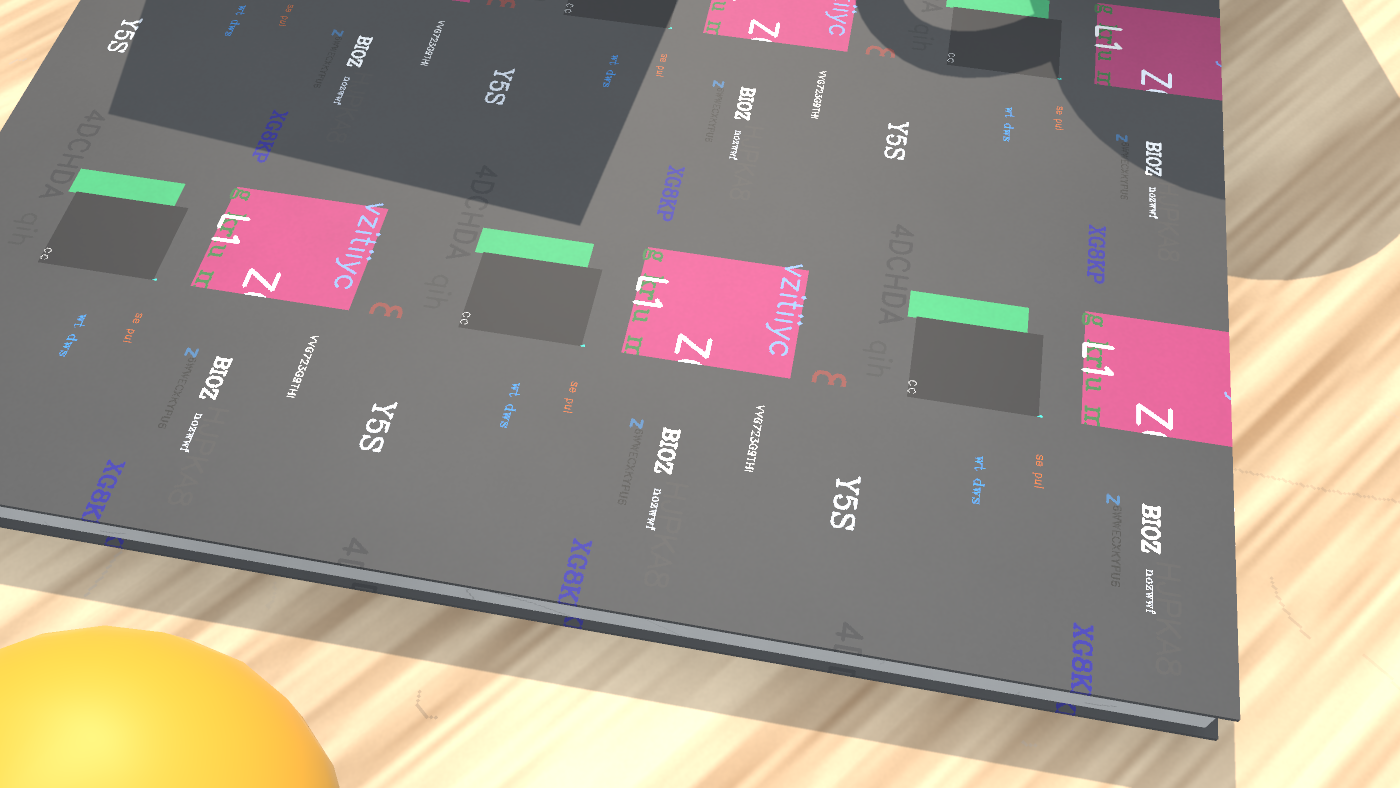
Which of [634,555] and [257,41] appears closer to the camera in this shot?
[634,555]

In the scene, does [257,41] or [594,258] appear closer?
[594,258]

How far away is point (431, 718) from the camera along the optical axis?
0.689 feet

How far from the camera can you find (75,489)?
219 mm

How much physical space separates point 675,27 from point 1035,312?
0.098 metres

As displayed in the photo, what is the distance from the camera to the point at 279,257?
0.801 ft

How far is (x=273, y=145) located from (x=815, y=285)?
0.362 feet

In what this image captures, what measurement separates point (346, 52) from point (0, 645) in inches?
5.18

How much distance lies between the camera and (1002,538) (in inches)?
8.44

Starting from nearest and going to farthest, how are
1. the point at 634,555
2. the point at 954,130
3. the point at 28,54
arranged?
the point at 634,555
the point at 954,130
the point at 28,54

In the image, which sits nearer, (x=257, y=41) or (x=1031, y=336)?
(x=1031, y=336)

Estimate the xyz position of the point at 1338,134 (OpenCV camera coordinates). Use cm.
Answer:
(13.3, -5.4, 27.4)

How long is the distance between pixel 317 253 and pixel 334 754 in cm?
9.2

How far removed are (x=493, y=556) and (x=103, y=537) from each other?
0.070 m

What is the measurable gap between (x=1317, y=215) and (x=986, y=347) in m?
0.083

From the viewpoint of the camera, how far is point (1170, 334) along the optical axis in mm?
235

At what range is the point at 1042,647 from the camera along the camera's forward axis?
205 millimetres

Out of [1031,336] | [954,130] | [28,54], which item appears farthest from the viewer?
[28,54]

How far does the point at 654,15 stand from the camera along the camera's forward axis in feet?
0.908

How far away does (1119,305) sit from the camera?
238 millimetres

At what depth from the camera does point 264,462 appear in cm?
22.2

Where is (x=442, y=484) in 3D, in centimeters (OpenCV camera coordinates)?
(-4.3, 1.5, 22.0)

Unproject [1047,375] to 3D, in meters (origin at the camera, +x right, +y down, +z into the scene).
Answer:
(0.061, -0.003, 0.230)
